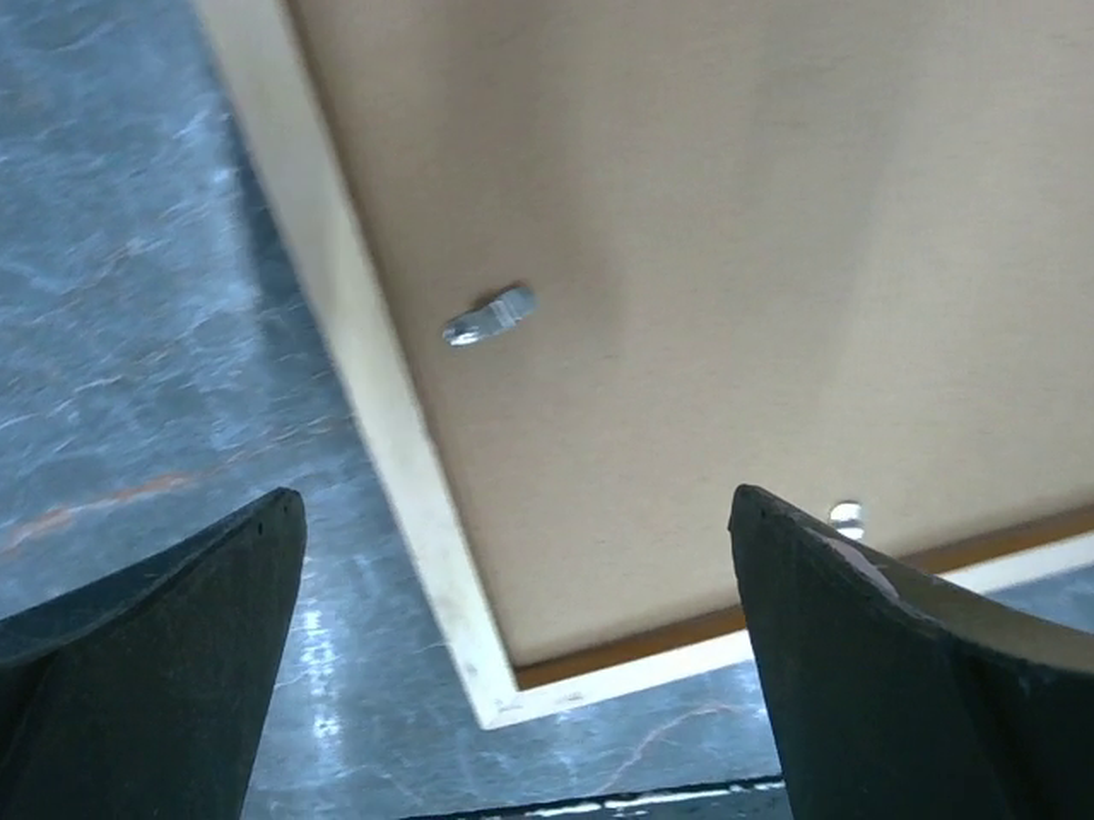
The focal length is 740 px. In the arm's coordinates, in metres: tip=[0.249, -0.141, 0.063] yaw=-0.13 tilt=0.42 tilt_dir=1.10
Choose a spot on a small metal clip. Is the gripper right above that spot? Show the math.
Small metal clip: pixel (484, 323)
Spot straight below the gripper: (488, 400)
Gap right in the image ≈ -0.001 m
Gap up in the image ≈ 0.022 m
Image right, in the arm's axes = (cos(yaw), sin(yaw)) = (cos(-0.13), sin(-0.13)) = (0.992, -0.130)
Image up, in the arm's axes = (-sin(yaw), cos(yaw)) = (0.130, 0.992)
Move = gap right × image right + gap up × image up = -0.001 × (0.992, -0.130) + 0.022 × (0.130, 0.992) = (0.002, 0.022) m
Target = tip + move = (0.249, -0.141) + (0.002, 0.022) = (0.251, -0.119) m
Distance to move = √(0.002² + 0.022²) = 0.022 m
Lined up (within 0.02 m)? 0.022 ≥ 0.02, so no
